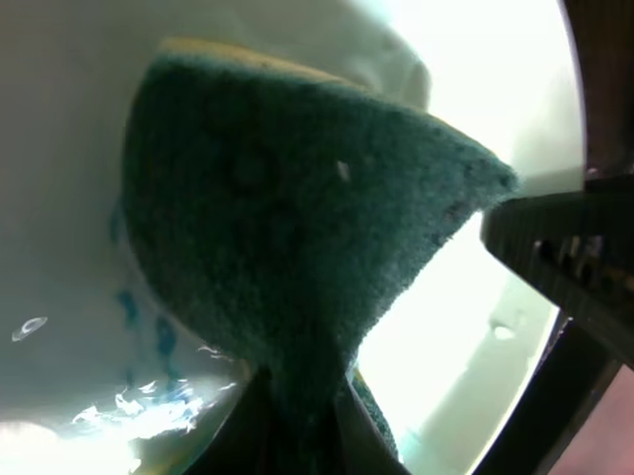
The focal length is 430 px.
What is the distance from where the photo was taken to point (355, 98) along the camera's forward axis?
8.8cm

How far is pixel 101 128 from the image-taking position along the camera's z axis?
8.2cm

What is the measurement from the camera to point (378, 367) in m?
0.13

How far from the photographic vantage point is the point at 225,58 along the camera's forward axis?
0.08 m

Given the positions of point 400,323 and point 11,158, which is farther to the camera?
point 400,323

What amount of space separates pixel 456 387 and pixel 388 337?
0.142ft

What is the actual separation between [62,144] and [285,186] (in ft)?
0.14

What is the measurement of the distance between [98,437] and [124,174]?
0.06 m

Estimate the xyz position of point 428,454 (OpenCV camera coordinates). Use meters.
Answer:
(0.040, 0.077, 0.153)

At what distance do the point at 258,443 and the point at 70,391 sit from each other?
58 mm

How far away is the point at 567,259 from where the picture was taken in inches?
4.40

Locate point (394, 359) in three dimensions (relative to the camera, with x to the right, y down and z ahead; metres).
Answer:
(0.024, 0.039, 0.137)

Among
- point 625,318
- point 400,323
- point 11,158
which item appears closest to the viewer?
point 11,158

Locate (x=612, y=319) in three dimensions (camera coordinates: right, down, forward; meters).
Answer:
(0.069, 0.019, 0.102)

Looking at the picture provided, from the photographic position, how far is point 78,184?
0.08m

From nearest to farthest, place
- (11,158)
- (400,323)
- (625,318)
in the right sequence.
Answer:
(11,158), (625,318), (400,323)

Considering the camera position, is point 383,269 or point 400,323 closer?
point 383,269

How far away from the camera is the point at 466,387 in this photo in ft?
0.51

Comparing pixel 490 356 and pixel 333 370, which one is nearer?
pixel 333 370

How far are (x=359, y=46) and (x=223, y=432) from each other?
0.08m

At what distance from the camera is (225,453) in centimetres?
5.8

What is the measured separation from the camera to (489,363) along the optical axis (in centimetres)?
15.3

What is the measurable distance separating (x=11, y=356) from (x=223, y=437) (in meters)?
0.06
